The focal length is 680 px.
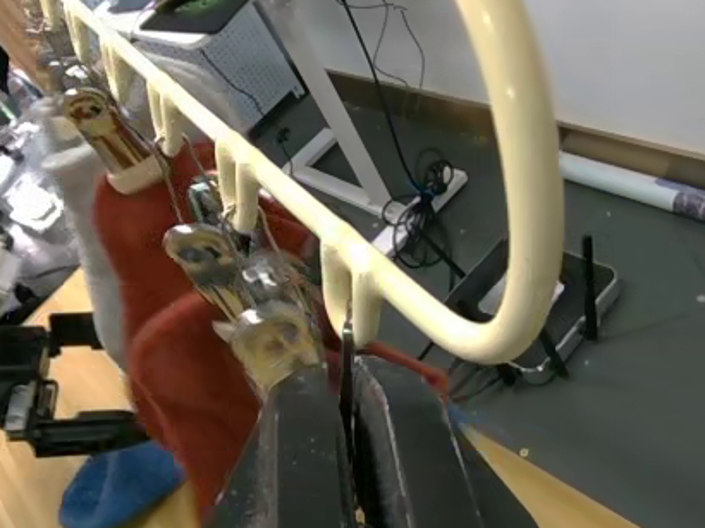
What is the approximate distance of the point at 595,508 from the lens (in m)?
0.311

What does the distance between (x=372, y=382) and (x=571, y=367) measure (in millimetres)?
1069

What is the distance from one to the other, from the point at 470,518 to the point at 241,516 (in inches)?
0.86

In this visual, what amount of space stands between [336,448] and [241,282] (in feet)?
0.203

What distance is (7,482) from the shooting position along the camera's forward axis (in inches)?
19.09

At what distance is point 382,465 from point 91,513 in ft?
1.302

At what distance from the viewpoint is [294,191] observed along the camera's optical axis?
4.25 inches

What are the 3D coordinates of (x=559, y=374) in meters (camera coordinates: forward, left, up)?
(1.073, -0.321, -0.174)

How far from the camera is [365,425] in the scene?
0.080 metres

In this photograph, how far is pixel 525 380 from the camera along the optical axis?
1101mm

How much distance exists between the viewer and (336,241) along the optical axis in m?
0.097

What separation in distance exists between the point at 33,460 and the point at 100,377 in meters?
0.082

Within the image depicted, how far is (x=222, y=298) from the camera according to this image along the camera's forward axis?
13.1 centimetres

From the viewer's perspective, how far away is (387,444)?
72mm

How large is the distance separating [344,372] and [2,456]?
1.724 feet

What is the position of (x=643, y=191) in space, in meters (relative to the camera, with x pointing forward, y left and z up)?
(1.224, -0.502, 0.122)

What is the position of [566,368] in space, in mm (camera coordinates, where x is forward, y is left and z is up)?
(1066, -329, -165)

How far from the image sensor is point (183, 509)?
15.53 inches
